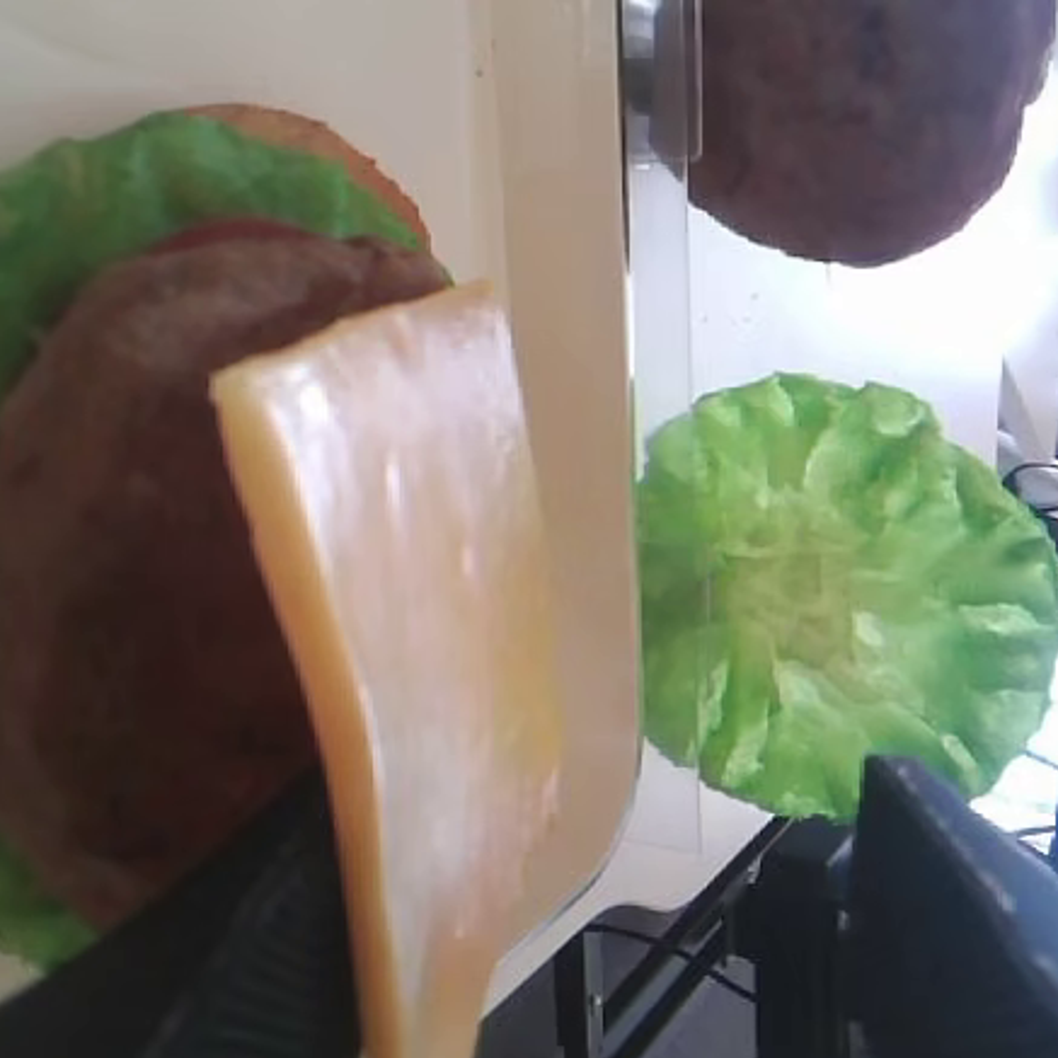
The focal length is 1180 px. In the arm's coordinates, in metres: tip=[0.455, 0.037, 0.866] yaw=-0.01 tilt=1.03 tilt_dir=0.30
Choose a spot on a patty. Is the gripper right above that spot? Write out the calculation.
Patty: at (129, 700)
Where the gripper would land: (286, 736)
Gap right in the image ~ -0.022 m
Gap up in the image ~ 0.009 m
Image right, in the arm's axes = (cos(yaw), sin(yaw)) = (cos(-0.01), sin(-0.01)) = (1.000, -0.010)
Image up, in the arm's axes = (-sin(yaw), cos(yaw)) = (0.010, 1.000)
Move = gap right * image right + gap up * image up = -0.022 * (1.000, -0.010) + 0.009 * (0.010, 1.000) = (-0.022, 0.009) m
New position = tip + move = (0.455, 0.037) + (-0.022, 0.009) = (0.433, 0.046) m
Distance to move = sqrt((-0.022)**2 + 0.009**2) = 0.024 m
Lined up (within 0.02 m)? 0.024 >= 0.02, so no
